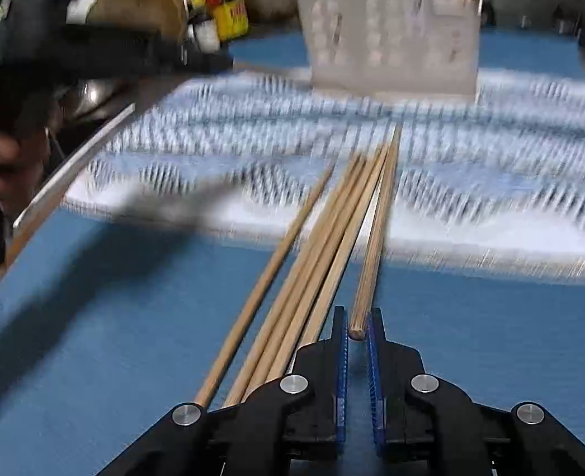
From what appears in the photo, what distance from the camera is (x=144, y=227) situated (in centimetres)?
29.3

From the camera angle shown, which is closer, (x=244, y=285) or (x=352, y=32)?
(x=244, y=285)

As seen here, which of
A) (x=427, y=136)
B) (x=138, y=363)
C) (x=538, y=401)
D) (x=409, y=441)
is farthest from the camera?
(x=427, y=136)

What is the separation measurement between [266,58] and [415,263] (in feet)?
1.669

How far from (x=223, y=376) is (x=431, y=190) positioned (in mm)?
190

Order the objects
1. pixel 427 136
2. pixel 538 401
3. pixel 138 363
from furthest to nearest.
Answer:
pixel 427 136, pixel 138 363, pixel 538 401

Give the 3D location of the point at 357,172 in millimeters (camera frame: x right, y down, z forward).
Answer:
(51, -52, 265)

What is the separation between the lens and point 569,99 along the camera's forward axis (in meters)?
0.281

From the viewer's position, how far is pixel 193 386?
0.178 meters

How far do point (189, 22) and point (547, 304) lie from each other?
1045 mm

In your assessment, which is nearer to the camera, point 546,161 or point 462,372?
point 462,372

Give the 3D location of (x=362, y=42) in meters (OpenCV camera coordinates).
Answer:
(0.065, -0.203, 0.313)

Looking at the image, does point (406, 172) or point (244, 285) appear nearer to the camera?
point (244, 285)

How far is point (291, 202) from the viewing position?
264 mm

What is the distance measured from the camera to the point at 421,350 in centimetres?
16.0

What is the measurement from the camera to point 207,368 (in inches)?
7.27

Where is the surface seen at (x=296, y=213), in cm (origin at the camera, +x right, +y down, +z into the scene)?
(0.3, -1.8, 25.3)

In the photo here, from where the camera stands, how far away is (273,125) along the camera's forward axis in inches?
14.22

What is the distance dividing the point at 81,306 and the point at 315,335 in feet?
0.659

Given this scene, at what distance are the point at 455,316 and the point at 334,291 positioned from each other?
70mm

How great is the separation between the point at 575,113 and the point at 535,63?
0.584 ft

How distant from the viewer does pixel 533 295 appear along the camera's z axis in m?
0.158

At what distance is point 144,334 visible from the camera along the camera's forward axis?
0.211m
